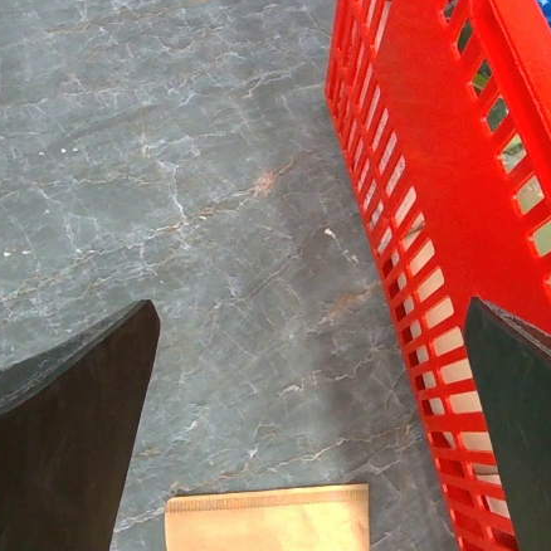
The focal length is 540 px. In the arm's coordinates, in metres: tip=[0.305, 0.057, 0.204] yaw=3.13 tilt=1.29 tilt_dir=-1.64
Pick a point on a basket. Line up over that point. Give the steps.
Basket: at (502, 223)
Where the gripper would land: (256, 402)
Gap right in the picture ≈ 0.071 m
Gap up in the picture ≈ 0.040 m
Picture right, in the arm's axes = (cos(yaw), sin(yaw)) = (cos(3.13), sin(3.13)) = (-1.000, 0.012)
Picture up, in the arm's axes = (-sin(yaw), cos(yaw)) = (-0.012, -1.000)
Move = gap right × picture right + gap up × picture up = 0.071 × (-1.000, 0.012) + 0.040 × (-0.012, -1.000) = (-0.071, -0.039) m
New position = tip + move = (0.305, 0.057) + (-0.071, -0.039) = (0.234, 0.018) m
Length of the move = √((-0.071)² + (-0.039)²) = 0.081 m
Lined up to begin with (within 0.02 m)? 0.081 ≥ 0.02, so no
